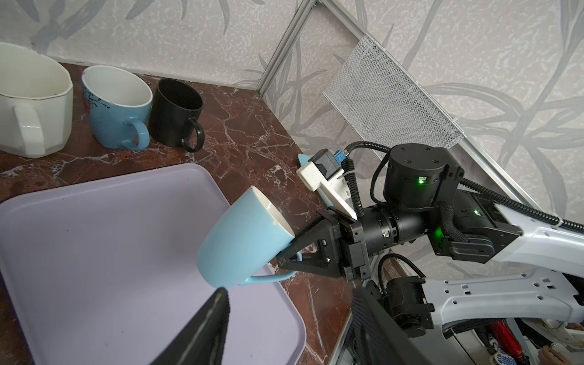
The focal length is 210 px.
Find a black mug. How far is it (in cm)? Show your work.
Position in the image: (177, 126)
Opposite edges: (172, 146), (186, 84)
Span in pixels = √((186 - 172)² + (146 - 84)²) = 64 px
Actual span ≈ 12.2 cm
Distance from the camera = focal length × actual span / span in pixels = 210 × 12.2 / 64 = 40.0 cm
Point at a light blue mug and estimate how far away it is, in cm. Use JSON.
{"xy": [116, 93], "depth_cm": 33.2}
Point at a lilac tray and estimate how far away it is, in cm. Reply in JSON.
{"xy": [100, 242], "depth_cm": 27.2}
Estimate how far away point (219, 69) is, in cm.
67.7
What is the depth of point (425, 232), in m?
0.273
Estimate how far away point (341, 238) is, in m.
0.247
